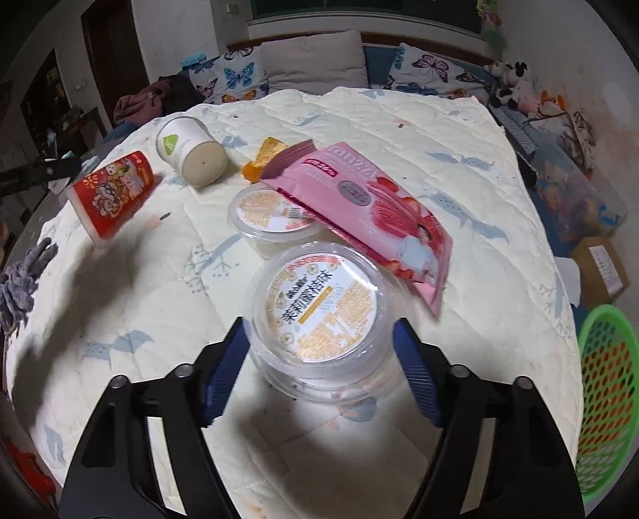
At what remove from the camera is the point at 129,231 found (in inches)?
8.26

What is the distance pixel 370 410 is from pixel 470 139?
0.35 m

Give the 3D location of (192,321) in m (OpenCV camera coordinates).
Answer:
(-0.088, 0.044, 0.148)

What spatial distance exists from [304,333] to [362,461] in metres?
0.08

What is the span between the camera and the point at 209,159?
8.62 inches

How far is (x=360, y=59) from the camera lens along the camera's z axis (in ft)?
3.40

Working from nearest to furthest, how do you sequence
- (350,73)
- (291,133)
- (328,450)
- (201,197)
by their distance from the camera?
1. (328,450)
2. (201,197)
3. (291,133)
4. (350,73)

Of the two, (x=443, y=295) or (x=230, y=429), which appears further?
(x=443, y=295)

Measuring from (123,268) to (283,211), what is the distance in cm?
17.4

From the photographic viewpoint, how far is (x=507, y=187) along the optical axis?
0.22 meters

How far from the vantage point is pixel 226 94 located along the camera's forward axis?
1210 millimetres

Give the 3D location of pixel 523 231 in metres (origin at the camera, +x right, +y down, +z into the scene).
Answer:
(0.196, -0.025, 0.178)

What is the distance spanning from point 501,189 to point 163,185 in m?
0.40

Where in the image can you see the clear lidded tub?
(319, 315)

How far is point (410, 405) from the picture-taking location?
112 mm

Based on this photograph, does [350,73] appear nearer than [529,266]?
No

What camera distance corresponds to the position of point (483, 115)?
296mm

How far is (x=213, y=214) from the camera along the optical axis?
0.687ft
